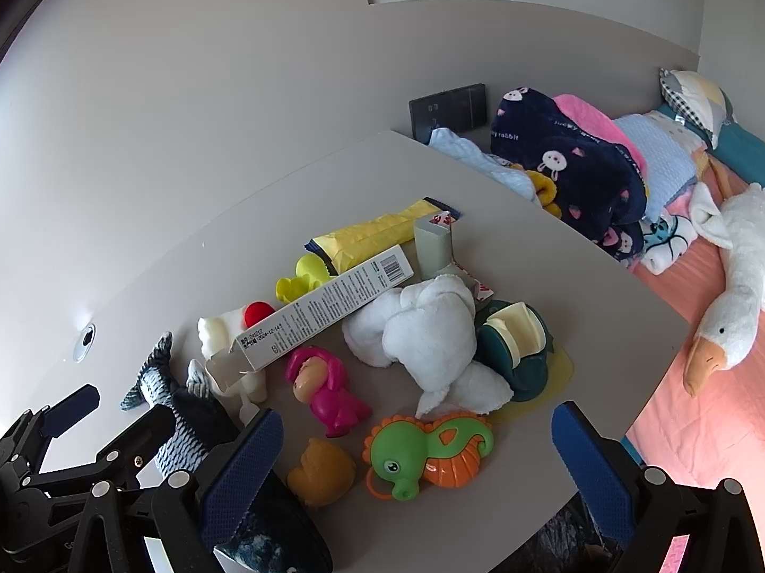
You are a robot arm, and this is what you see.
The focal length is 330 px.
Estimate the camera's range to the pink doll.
roughly 0.197 meters

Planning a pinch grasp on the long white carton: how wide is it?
roughly 0.026 meters

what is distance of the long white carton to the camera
roughly 0.210 meters

